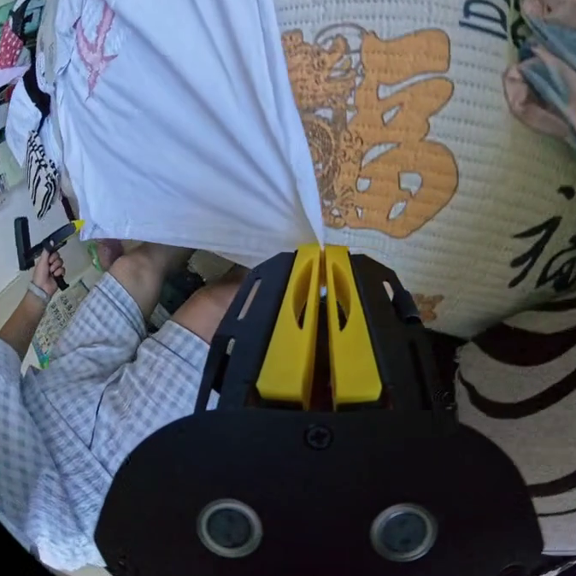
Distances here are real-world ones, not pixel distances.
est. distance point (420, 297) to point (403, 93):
16.3 cm
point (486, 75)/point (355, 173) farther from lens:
point (355, 173)
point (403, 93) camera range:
9.9 cm
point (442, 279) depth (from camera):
16.9 cm
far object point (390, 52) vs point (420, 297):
point (420, 297)
